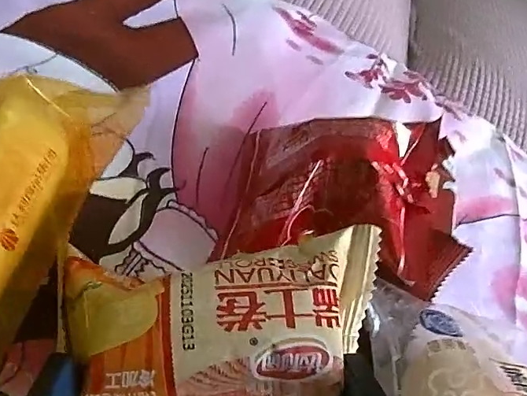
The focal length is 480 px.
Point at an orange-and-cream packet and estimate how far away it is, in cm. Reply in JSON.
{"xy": [241, 342], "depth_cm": 10.9}
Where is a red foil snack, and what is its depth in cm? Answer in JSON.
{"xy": [319, 175], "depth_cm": 15.4}
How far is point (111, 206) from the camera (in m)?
0.175
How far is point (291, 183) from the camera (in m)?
0.160
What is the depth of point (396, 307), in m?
0.145
